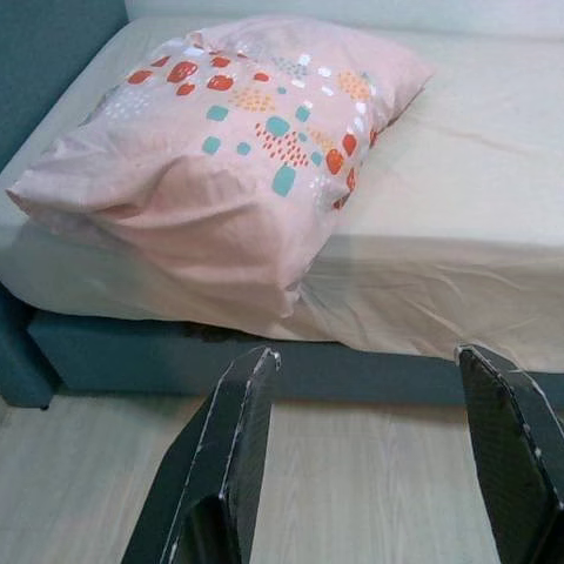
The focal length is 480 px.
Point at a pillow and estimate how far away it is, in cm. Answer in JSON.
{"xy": [217, 161], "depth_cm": 53.6}
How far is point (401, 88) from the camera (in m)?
0.811
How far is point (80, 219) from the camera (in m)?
0.586
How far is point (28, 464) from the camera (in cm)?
85.6
